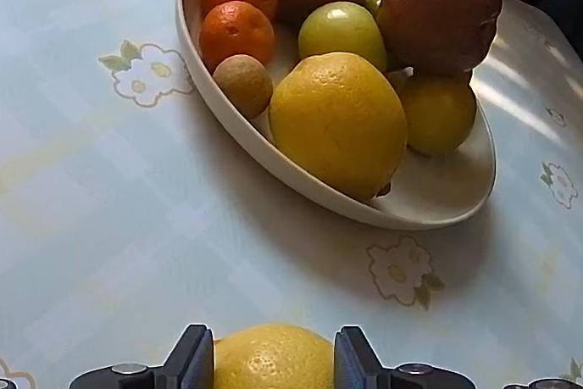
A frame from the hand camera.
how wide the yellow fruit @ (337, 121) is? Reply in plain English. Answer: From the image, the width of the yellow fruit @ (337, 121) is estimated at 6.0 cm.
